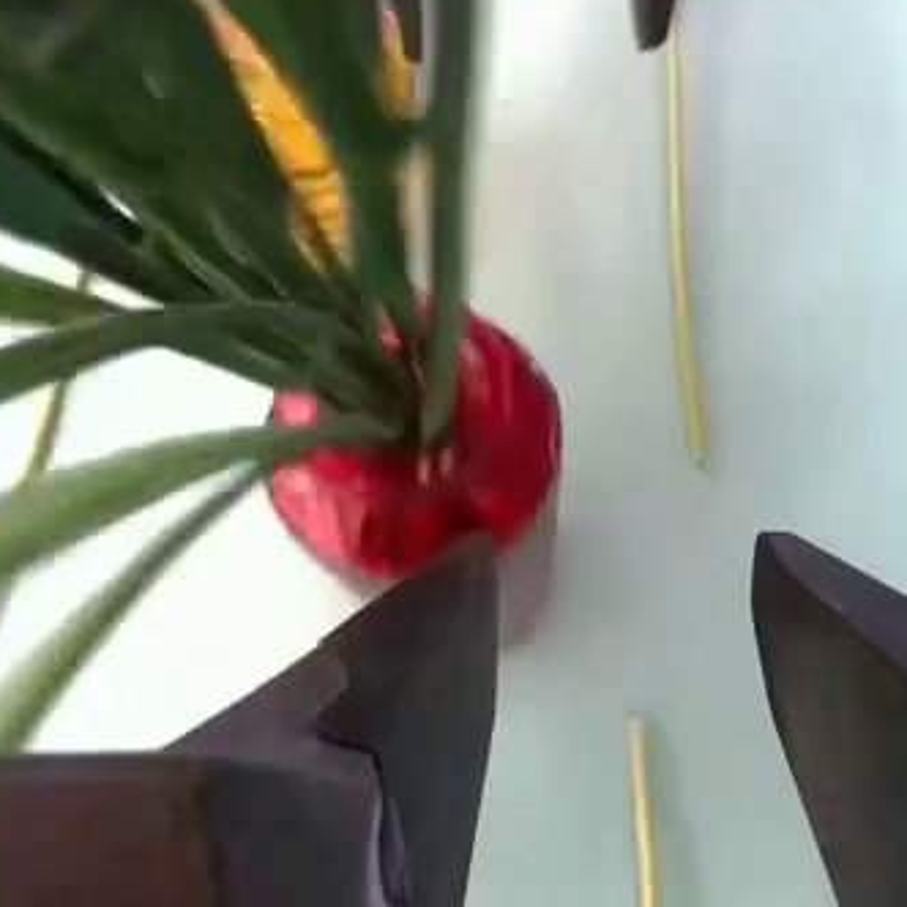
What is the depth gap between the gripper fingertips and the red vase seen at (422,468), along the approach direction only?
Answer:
Looks like 1.4 in.
